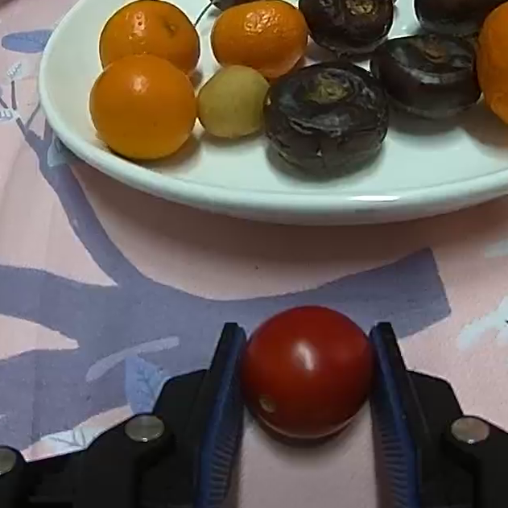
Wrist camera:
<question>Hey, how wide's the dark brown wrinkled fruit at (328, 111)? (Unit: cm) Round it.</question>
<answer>4 cm</answer>
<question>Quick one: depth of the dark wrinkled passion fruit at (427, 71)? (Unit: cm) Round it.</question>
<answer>15 cm</answer>
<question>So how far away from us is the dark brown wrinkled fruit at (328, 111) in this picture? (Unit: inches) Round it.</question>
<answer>6 in</answer>
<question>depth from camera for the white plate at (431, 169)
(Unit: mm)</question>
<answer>156 mm</answer>
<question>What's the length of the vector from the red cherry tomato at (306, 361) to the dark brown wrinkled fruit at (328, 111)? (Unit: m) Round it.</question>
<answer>0.08 m</answer>
